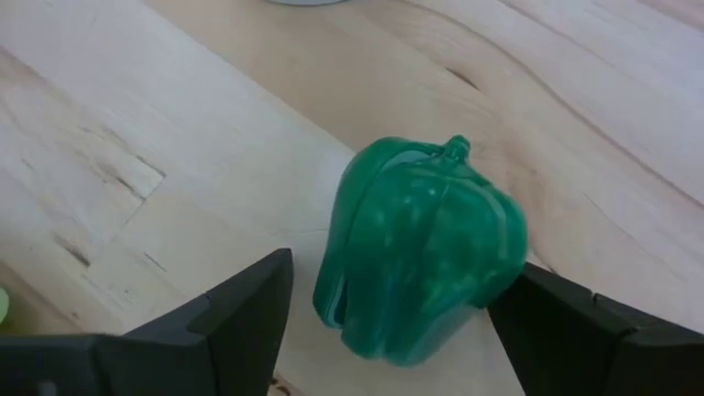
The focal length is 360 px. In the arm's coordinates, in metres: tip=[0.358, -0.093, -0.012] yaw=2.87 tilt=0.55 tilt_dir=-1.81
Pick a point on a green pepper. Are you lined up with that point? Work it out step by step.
Green pepper: pixel (426, 251)
Where the gripper would land: (388, 261)
Gap right in the image ≈ 0.005 m
Gap up in the image ≈ 0.001 m
Image right, in the arm's axes = (cos(yaw), sin(yaw)) = (cos(2.87), sin(2.87)) = (-0.963, 0.268)
Image up, in the arm's axes = (-sin(yaw), cos(yaw)) = (-0.268, -0.963)
Move = gap right · image right + gap up · image up = 0.005 · (-0.963, 0.268) + 0.001 · (-0.268, -0.963) = (-0.005, 0.000) m
New position = tip + move = (0.358, -0.093) + (-0.005, 0.000) = (0.353, -0.093) m
Length of the move = √((-0.005)² + 0.000²) = 0.005 m
Lined up (within 0.02 m)? 0.005 < 0.02, so yes
